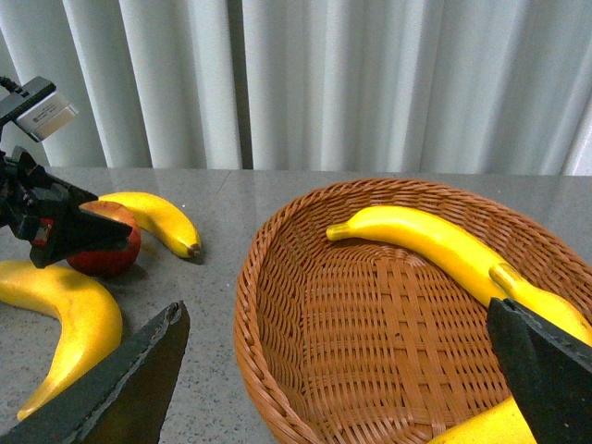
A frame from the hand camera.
How far off is point (x=120, y=167) from whoever took this picture? No need to be exact. Answer in a sentence.
Answer:
Its depth is about 64 cm.
Distance of point (x=274, y=17) from the lens? No need to be exact. Tell me briefly.
Answer:
About 52 cm from the camera.
I want to know how far point (x=195, y=154) is from point (x=274, y=17). No need to be exact. Tell me briefly.
Answer:
Straight line: 27 cm.
Say the depth of point (x=4, y=282). No need to be exact. Answer in a sentence.
Answer:
The depth is 31 cm.
